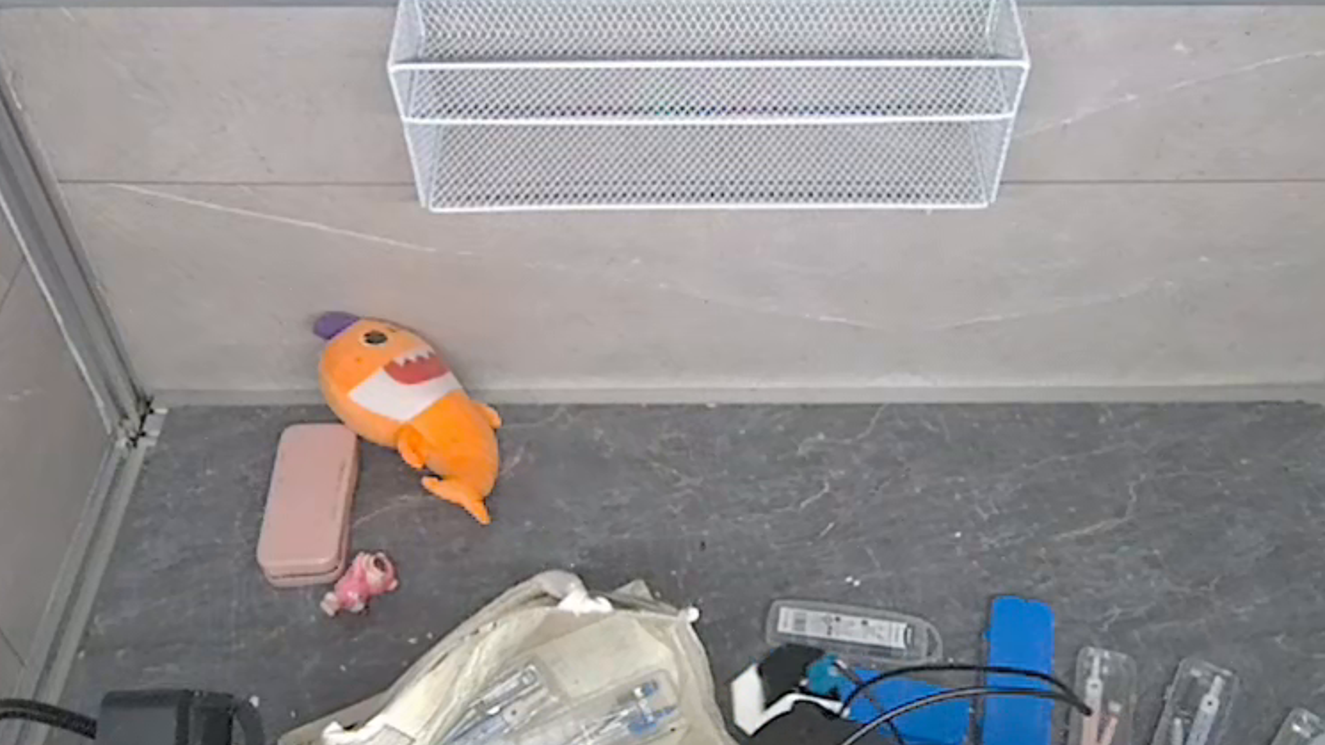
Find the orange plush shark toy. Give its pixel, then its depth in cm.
(388, 386), 112.9 cm
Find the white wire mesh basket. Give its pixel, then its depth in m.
(692, 105), 0.901 m
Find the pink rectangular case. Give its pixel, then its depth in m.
(308, 502), 1.126 m
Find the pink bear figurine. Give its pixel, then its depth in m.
(367, 576), 1.072 m
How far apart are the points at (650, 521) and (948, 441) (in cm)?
29.3
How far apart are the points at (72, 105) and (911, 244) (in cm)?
69.8
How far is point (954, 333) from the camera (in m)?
1.219
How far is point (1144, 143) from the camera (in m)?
1.061
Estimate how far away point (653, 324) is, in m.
1.207
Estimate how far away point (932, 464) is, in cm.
118.3
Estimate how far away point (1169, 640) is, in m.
1.065
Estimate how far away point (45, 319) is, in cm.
114.1
